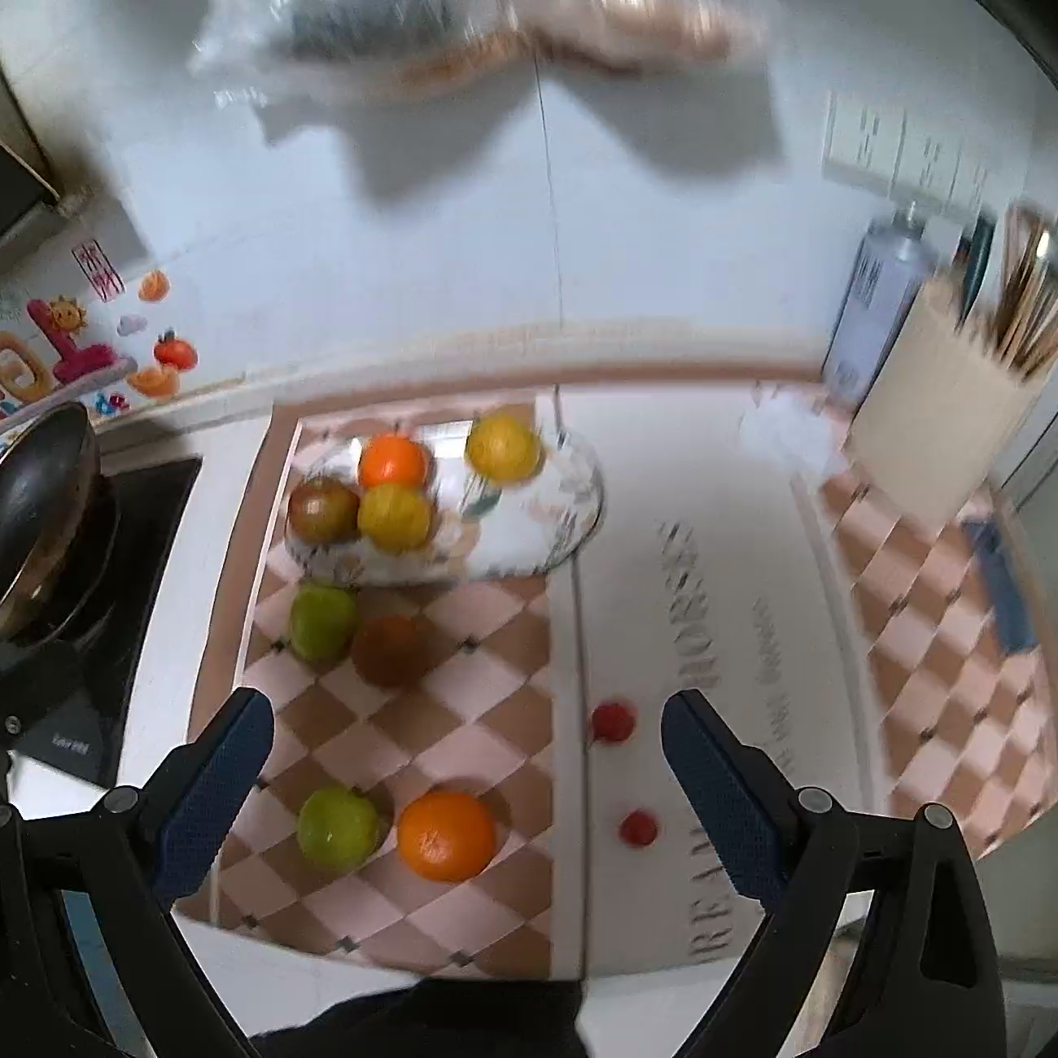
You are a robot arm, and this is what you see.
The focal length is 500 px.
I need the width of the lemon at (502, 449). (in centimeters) 6.1cm
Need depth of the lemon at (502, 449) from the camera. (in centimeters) 39.2cm
